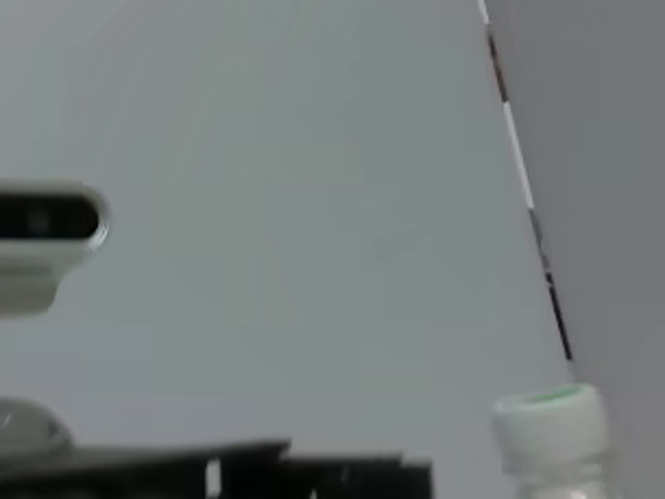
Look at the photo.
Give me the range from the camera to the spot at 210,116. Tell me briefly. Approximately 89.7cm.
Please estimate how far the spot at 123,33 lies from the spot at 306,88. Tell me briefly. Estimated: 13.5cm.
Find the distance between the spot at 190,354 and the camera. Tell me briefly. Estimated at 88.1cm.
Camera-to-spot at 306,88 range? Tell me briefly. Around 92.2cm.
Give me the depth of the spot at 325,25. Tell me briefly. 93.1cm from the camera.
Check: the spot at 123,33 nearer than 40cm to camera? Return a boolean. False
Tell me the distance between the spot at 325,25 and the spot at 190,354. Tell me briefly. Somewhere around 25.1cm.
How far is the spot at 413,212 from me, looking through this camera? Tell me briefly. 94.3cm.
